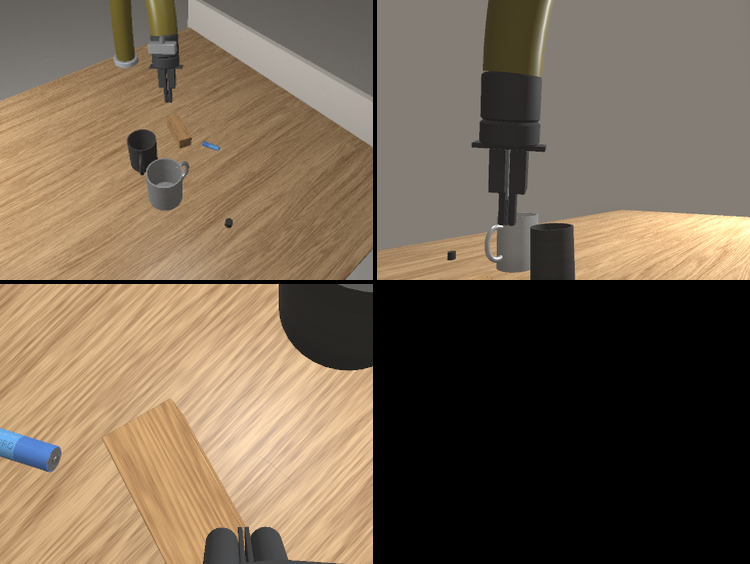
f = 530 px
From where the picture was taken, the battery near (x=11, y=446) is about 28 centimetres away.
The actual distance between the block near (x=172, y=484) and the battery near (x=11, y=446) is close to 9 centimetres.
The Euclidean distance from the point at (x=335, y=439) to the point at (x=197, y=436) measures 7 centimetres.
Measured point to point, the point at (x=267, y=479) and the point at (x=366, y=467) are 5 centimetres apart.
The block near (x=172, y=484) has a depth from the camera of 24 centimetres.
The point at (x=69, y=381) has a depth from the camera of 30 centimetres.
